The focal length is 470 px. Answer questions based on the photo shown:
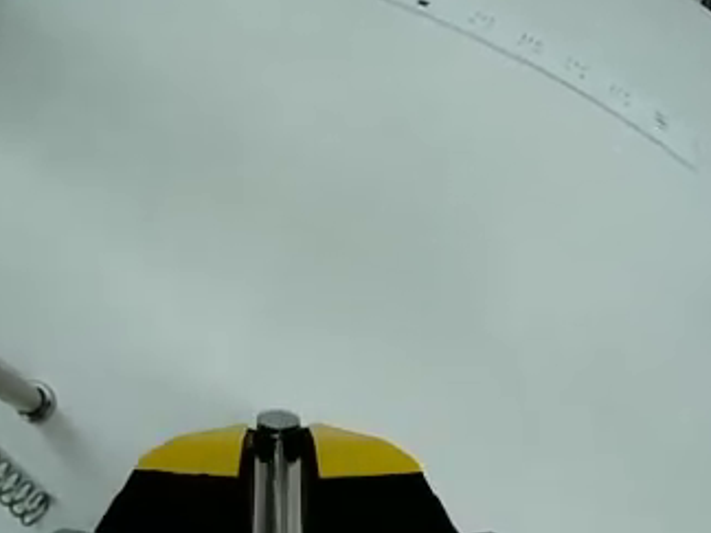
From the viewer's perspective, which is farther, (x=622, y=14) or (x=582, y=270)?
(x=622, y=14)

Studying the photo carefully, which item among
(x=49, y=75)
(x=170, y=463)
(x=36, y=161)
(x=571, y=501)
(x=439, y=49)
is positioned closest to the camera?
(x=170, y=463)

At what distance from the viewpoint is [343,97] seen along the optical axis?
254 millimetres

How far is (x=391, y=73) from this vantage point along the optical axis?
27.4cm

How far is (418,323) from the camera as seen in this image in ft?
0.615

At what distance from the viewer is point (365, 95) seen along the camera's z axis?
0.258m

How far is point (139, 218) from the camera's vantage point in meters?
0.191

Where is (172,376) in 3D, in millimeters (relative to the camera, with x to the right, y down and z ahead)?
(-66, 42, 159)

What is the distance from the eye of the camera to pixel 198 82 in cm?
24.4

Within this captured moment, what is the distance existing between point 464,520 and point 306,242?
131mm

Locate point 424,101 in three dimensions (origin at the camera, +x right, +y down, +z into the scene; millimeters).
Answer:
(44, -96, 263)

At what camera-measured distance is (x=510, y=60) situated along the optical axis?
310 millimetres

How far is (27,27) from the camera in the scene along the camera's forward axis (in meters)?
0.263

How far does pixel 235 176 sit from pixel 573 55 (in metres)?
0.308

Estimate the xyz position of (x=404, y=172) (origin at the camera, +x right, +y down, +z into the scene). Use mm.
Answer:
(26, -47, 230)

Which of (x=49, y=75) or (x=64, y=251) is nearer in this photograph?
(x=64, y=251)

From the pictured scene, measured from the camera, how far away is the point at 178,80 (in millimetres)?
244

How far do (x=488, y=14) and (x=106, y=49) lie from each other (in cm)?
30.7

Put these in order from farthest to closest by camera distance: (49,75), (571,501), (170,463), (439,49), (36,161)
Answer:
(439,49) > (49,75) > (36,161) > (571,501) > (170,463)

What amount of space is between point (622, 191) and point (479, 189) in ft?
0.350

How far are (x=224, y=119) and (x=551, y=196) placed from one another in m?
0.183

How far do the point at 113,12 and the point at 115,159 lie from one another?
169 millimetres

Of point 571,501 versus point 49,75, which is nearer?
point 571,501
